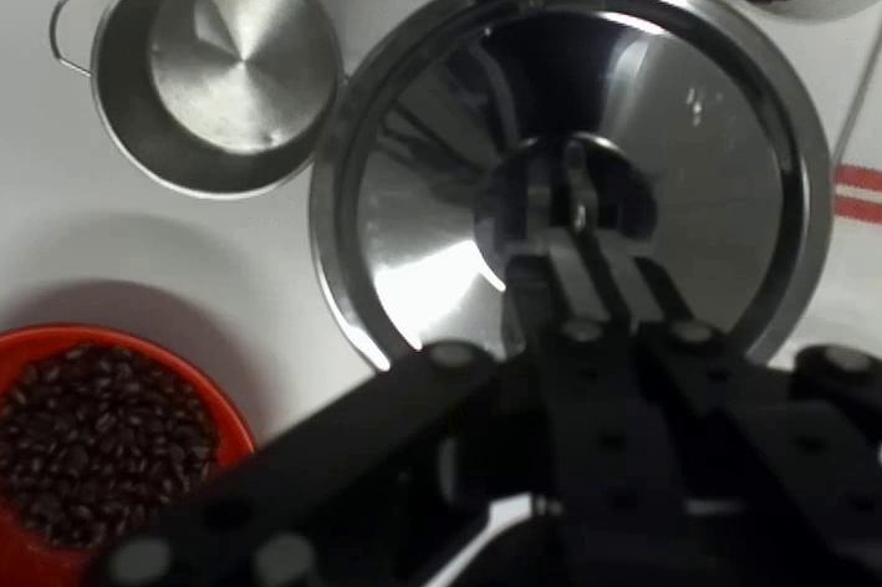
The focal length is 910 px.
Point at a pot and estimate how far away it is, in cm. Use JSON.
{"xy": [240, 65], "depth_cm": 37.6}
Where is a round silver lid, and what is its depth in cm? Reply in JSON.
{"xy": [707, 138], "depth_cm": 17.9}
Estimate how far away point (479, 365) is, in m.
0.119
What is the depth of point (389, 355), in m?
0.189
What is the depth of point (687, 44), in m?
0.175
